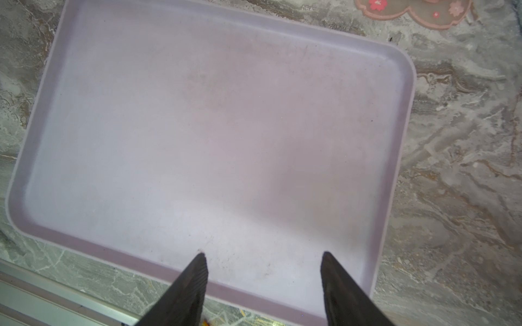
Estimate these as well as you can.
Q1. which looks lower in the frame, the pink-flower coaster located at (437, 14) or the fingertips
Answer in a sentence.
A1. The fingertips are lower in the frame.

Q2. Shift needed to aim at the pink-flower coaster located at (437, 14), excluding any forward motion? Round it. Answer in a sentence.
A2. To face the pink-flower coaster head-on, the hand should translate 19 cm to the right and 13 cm up.

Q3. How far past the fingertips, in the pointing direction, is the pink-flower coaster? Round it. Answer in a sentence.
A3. Projected onto the approach axis, the distance from the fingertips to the pink-flower coaster comes to 18 cm.

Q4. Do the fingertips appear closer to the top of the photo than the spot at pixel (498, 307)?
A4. Yes.

